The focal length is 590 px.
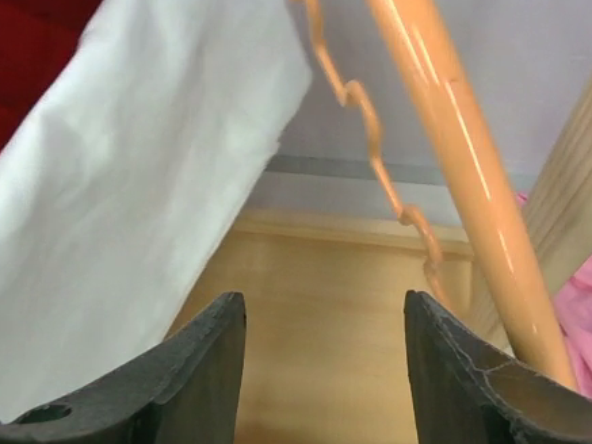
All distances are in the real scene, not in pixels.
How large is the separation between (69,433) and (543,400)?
0.194 ft

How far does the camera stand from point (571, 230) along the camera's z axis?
212 mm

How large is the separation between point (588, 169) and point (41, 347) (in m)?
0.241

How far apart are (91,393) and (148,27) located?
0.226 meters

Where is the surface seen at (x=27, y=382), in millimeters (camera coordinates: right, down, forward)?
(-121, 73, 270)

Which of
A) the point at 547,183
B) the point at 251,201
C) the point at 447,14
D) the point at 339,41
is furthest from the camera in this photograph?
the point at 251,201

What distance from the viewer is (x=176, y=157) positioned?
32.5cm

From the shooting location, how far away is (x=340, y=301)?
1.886 ft

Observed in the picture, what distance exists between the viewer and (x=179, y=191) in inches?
13.29

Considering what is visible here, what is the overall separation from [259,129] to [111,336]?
15.9 centimetres

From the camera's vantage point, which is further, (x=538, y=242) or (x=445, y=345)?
(x=538, y=242)

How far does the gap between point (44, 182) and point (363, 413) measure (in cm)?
37.7

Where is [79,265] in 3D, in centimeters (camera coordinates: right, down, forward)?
(-10.2, 2.1, 28.1)

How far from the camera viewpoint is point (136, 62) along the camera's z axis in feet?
0.896

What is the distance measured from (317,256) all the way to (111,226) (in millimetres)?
326

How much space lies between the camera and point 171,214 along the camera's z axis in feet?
1.115

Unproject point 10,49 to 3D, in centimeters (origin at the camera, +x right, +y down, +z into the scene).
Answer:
(-15.2, -9.2, 32.2)

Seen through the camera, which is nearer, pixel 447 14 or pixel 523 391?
pixel 523 391

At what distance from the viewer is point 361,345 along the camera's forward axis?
554 millimetres

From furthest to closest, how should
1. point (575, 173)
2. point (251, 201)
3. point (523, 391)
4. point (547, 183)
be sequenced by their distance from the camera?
point (251, 201) > point (547, 183) > point (575, 173) > point (523, 391)

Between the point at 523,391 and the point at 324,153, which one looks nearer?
the point at 523,391

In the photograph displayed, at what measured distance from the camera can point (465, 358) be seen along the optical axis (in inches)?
3.75

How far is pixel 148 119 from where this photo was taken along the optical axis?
11.36 inches
